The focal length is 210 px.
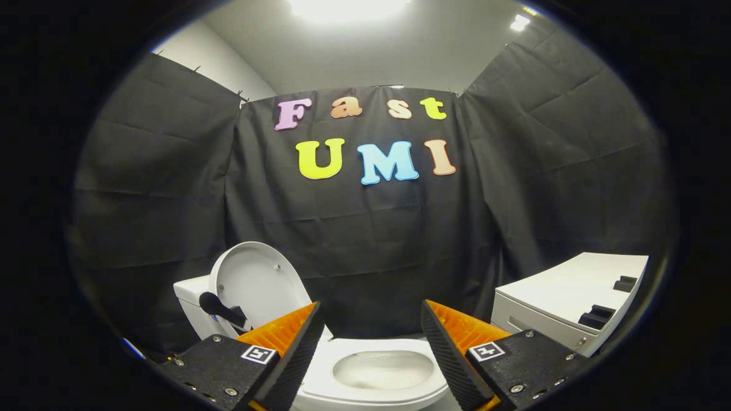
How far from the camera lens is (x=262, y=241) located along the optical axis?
1074 millimetres

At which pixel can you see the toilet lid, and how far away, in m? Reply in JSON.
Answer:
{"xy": [253, 283], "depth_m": 0.419}

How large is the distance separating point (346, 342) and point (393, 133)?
4.272ft

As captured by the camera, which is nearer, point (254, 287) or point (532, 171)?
point (254, 287)

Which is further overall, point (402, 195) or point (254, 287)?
point (402, 195)

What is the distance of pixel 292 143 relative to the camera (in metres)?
1.199

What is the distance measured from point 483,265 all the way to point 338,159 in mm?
1163

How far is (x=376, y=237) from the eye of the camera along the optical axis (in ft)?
3.645

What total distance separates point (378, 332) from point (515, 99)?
182.5cm

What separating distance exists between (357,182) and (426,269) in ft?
2.304

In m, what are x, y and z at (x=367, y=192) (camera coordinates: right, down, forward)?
(0.010, -0.089, 1.168)

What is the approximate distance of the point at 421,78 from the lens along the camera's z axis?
1.857 meters

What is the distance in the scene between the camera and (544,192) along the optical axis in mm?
700

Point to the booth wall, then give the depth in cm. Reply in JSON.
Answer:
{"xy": [376, 249], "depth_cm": 109.7}

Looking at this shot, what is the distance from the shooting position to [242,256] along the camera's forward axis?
419 millimetres

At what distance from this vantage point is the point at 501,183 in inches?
38.69

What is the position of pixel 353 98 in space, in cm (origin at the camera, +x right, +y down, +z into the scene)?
(-9.7, -89.7, 131.4)

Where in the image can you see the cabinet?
[563,297]

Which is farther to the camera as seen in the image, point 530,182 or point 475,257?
point 475,257

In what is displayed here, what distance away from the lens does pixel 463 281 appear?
3.595 ft
